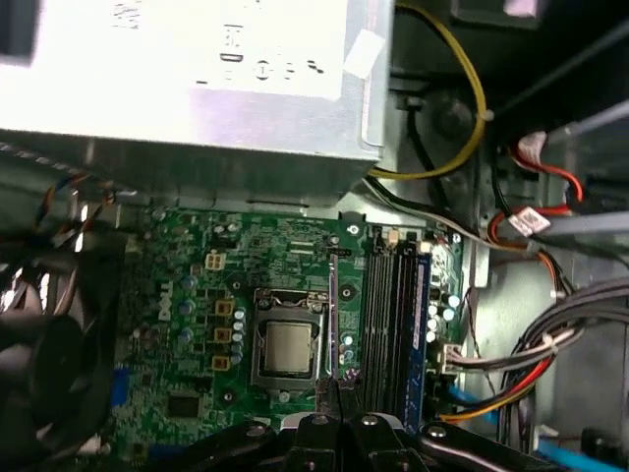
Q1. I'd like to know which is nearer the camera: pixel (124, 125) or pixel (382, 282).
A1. pixel (124, 125)

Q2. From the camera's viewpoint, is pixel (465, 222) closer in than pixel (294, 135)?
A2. no

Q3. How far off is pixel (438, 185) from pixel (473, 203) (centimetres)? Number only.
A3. 3.0

